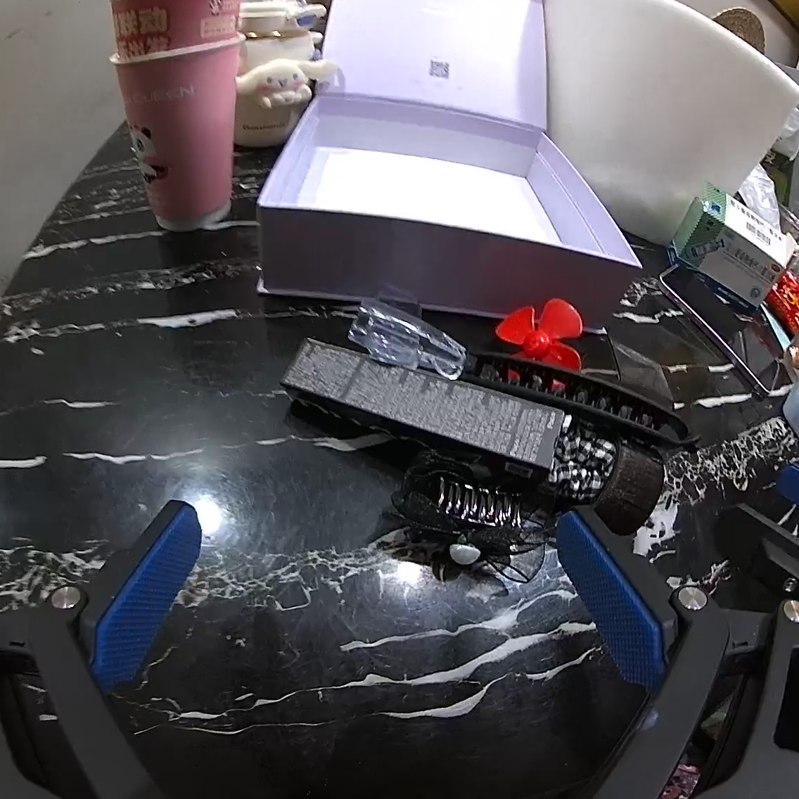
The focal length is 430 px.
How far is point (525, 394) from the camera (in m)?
0.180
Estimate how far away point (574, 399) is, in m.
0.178
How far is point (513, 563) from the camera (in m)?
0.157
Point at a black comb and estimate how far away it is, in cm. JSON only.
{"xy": [581, 397], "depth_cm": 17.8}
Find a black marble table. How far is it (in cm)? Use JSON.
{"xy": [166, 425], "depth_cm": 18.3}
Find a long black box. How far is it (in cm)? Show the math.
Position in the image: (426, 408)
Opposite edges: (413, 437), (432, 372)
Apparent size = sqrt((432 - 413)^2 + (437 - 372)^2) = 68 px
Real size ≈ 2.7 cm
Distance = focal length * real size / apparent size = 430 * 2.7 / 68 = 17.1 cm
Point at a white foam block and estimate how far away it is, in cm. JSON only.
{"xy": [658, 109], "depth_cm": 26.9}
